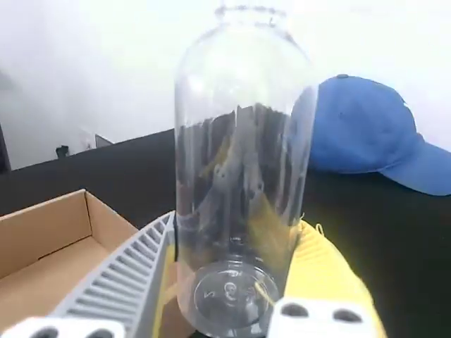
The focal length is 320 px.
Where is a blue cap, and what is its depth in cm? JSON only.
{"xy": [365, 133], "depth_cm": 48.8}
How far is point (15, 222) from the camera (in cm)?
26.8
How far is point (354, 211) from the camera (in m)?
0.406
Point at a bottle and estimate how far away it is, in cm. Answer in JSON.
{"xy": [244, 75], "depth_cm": 8.9}
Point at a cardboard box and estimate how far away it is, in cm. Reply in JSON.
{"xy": [53, 241], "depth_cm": 29.8}
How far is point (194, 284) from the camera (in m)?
0.113
